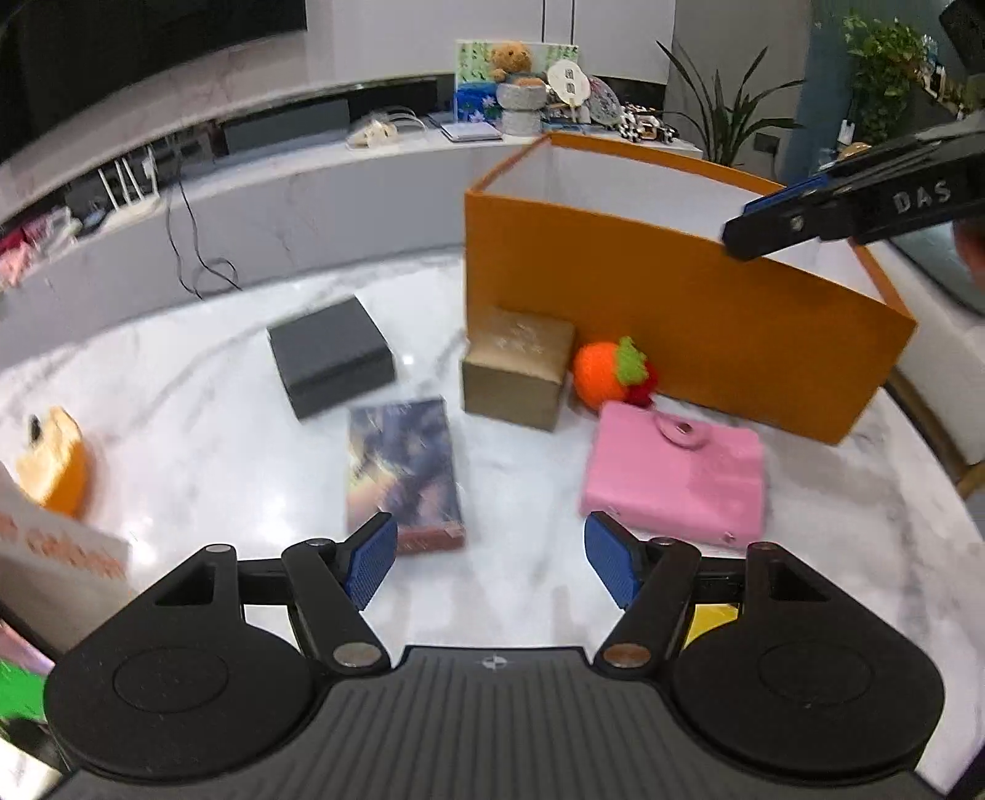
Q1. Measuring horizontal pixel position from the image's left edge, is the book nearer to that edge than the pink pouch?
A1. yes

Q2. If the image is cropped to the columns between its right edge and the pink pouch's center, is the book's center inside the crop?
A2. no

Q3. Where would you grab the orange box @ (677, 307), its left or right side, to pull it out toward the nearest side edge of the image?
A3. right

